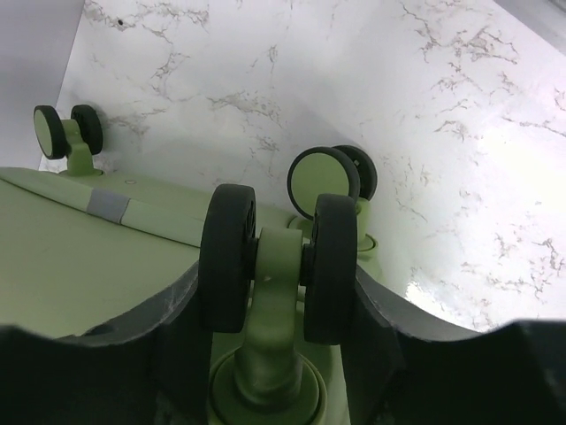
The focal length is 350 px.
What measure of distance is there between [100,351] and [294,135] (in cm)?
27.6

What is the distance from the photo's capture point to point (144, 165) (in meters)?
0.37

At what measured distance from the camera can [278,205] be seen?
1.058 feet

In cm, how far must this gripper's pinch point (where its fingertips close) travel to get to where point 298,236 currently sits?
2.5

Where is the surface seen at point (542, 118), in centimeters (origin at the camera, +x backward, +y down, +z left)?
(-22.3, -6.2, -17.1)

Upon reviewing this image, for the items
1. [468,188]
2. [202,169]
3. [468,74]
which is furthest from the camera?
[202,169]

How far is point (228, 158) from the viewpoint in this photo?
1.080 feet

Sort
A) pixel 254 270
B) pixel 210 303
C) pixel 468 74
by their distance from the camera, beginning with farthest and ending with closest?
pixel 468 74
pixel 254 270
pixel 210 303

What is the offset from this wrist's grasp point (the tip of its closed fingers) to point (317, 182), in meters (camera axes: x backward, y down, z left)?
(-0.102, -0.043, -0.028)

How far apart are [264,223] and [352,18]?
169mm

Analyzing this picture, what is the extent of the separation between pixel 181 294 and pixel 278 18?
0.25 m

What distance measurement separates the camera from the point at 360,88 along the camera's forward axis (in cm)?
26.3

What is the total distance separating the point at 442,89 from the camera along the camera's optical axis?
241 mm

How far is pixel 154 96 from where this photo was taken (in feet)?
1.12

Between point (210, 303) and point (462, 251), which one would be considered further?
point (462, 251)

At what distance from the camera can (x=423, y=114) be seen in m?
0.25

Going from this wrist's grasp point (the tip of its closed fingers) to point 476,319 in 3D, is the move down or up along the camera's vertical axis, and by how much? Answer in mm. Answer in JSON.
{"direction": "down", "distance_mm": 66}

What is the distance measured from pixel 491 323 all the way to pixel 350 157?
0.576 feet

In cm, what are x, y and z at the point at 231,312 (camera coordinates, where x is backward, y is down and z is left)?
(-8.5, 2.5, 1.2)

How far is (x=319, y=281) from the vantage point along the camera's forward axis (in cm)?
10.4

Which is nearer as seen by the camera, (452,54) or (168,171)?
(452,54)

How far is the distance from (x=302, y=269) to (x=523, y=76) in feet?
0.69

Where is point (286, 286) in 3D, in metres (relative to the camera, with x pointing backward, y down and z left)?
(-0.120, 0.025, -0.002)

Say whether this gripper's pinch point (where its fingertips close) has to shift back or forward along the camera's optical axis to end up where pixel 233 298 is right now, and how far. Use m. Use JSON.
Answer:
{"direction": "back", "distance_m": 0.053}

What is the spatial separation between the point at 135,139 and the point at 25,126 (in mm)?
142

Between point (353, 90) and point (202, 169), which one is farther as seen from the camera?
point (202, 169)

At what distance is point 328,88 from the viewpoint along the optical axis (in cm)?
27.3
